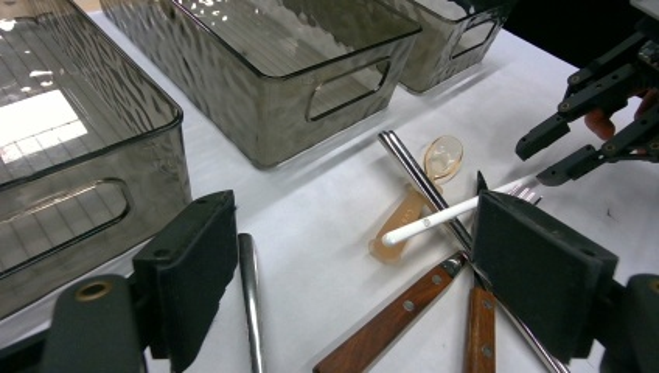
**Depth of the steel handle seen at (249, 303) from the viewer? A rough figure will do. Answer in a sentence.**
The camera's distance to the steel handle seen at (249, 303) comes out to 178 millimetres.

**Not the pixel distance, the real one: how far is the steel handle seen at (249, 303) from point (376, 254)? A rough figure will do. Answer in a sentence.**
The distance separating the steel handle seen at (249, 303) and point (376, 254) is roughly 82 millimetres.

**Tell me whether point (541, 156) is closer to the camera than point (123, 122).**
No.

**Could you work out the distance between point (163, 336) and point (283, 280)? A rough figure will do. Answer in a sentence.**
The real-world distance between point (163, 336) and point (283, 280) is approximately 127 millimetres.

